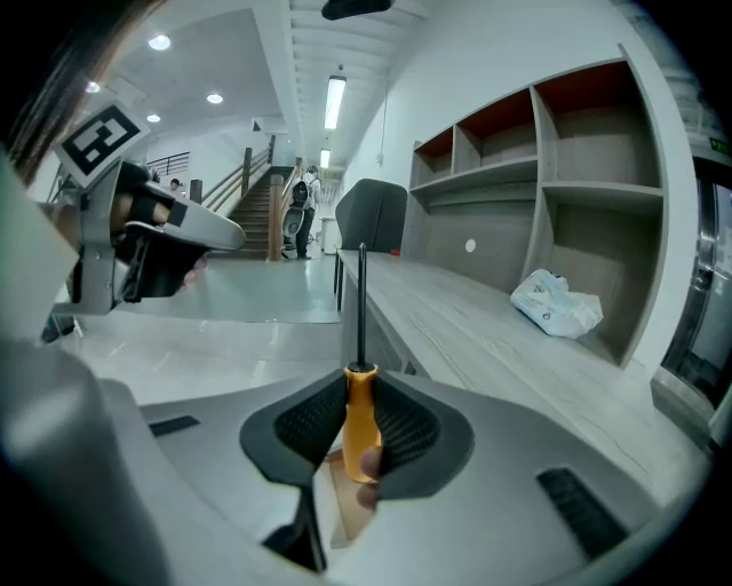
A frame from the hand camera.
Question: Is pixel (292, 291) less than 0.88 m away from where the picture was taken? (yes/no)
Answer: no

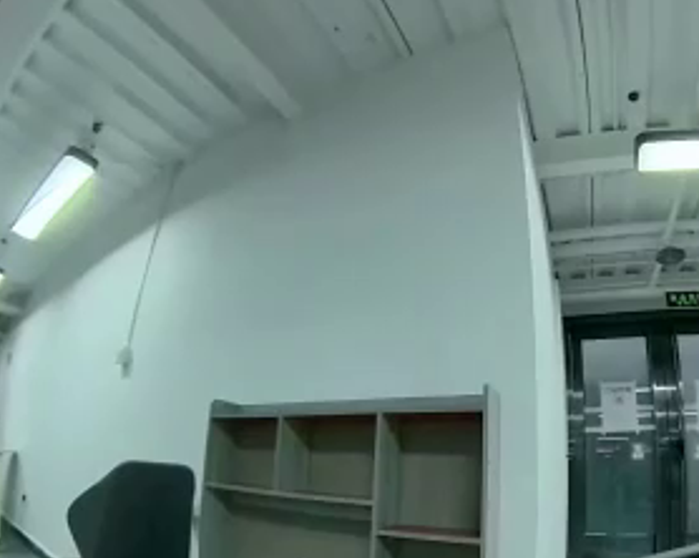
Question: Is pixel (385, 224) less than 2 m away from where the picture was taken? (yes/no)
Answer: yes

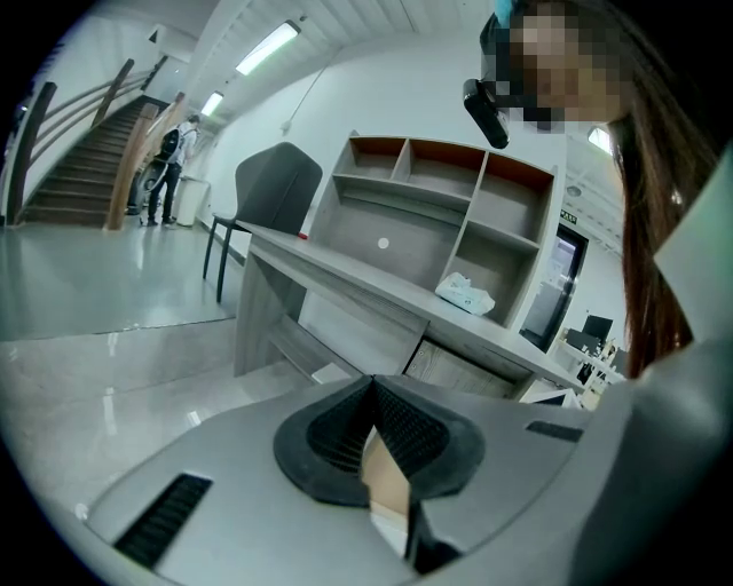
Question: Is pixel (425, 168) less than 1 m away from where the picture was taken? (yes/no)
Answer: yes

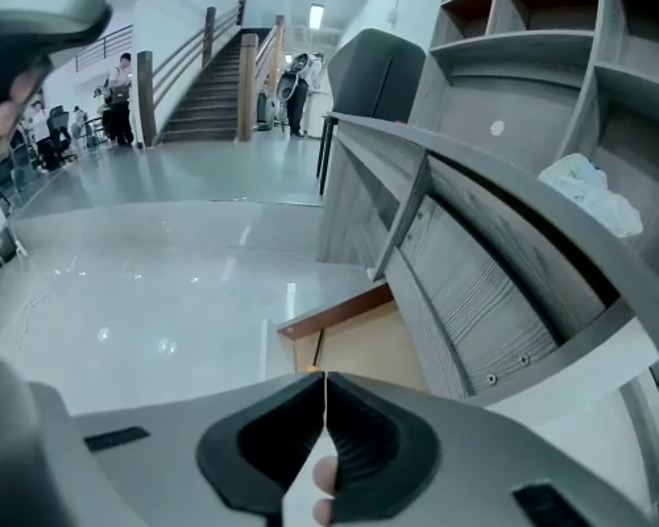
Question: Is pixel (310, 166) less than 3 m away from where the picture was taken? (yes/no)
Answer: yes

